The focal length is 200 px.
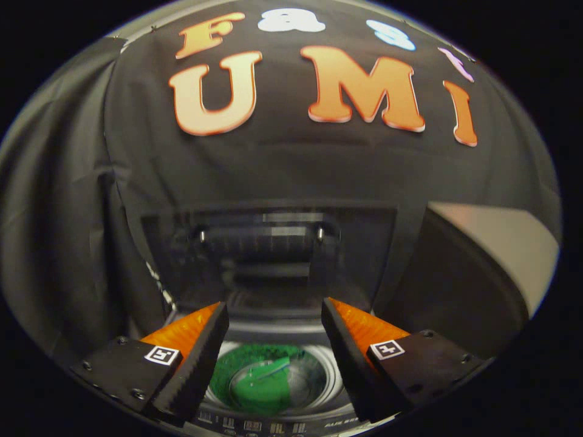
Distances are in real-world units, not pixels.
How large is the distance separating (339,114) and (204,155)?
0.403 m

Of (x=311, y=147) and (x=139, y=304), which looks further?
(x=139, y=304)

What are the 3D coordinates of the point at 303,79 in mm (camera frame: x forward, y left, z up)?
(400, -45, 420)

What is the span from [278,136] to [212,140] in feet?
0.636

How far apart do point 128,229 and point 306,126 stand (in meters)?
0.721

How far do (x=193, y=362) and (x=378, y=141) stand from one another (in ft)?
1.930

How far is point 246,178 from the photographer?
1.813 feet

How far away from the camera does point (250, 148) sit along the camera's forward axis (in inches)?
20.03

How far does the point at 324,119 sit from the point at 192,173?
1.425ft

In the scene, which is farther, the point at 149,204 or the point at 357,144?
the point at 149,204

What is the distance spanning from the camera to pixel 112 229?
1.642 ft

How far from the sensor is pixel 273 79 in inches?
15.91

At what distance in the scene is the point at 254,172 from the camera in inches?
21.32

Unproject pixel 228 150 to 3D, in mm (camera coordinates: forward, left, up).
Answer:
(516, 174, 223)

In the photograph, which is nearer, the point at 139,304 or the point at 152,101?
the point at 152,101

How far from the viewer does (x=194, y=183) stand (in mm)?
575

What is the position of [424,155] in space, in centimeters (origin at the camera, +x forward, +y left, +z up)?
(46.5, -39.9, 21.5)

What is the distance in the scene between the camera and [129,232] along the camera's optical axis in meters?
0.558

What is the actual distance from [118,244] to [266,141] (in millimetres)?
678

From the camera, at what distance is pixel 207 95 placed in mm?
433

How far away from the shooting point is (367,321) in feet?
0.347
